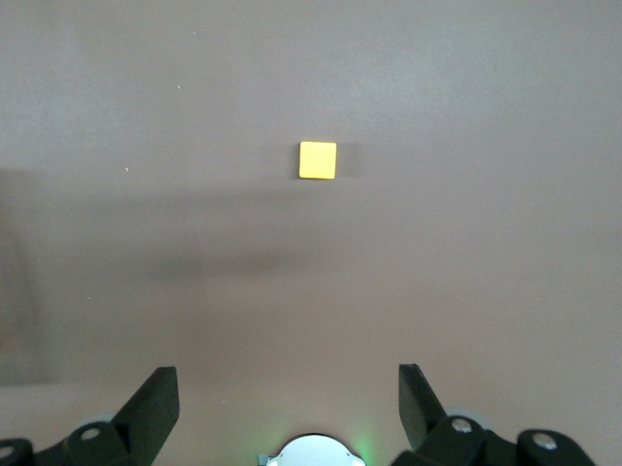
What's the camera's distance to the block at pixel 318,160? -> About 527 millimetres.
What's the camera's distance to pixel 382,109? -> About 549 millimetres.
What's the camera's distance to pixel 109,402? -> About 696 millimetres.
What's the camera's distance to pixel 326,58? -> About 534 millimetres.
